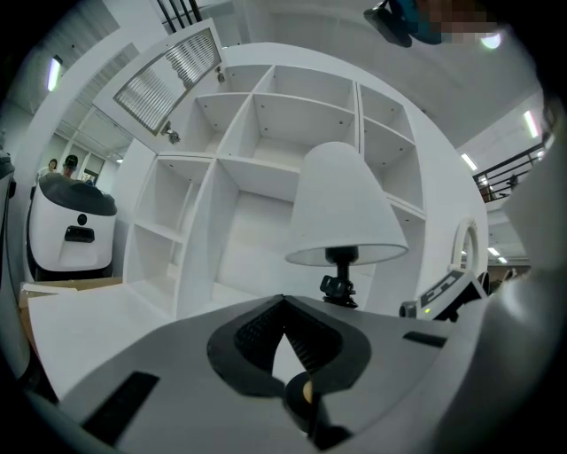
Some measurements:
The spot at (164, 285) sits 43 cm from the camera.
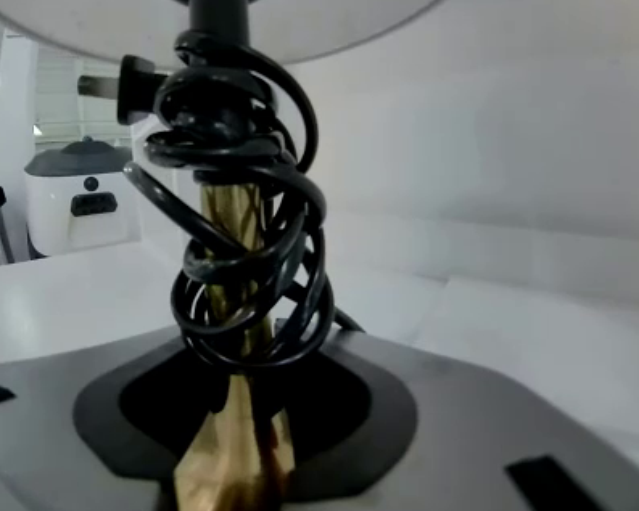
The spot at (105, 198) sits 62 cm from the camera.
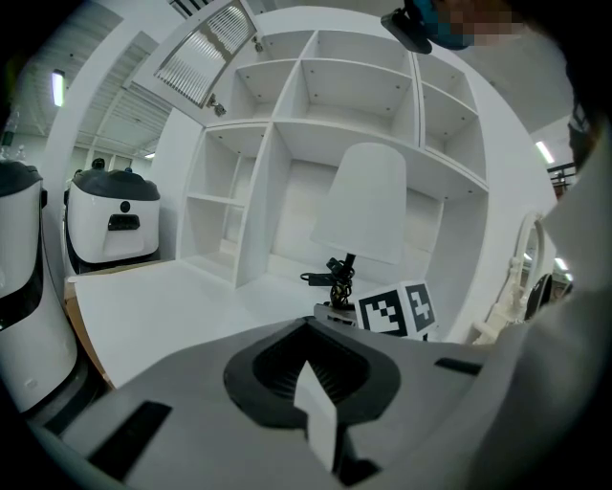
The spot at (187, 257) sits 48 cm from the camera.
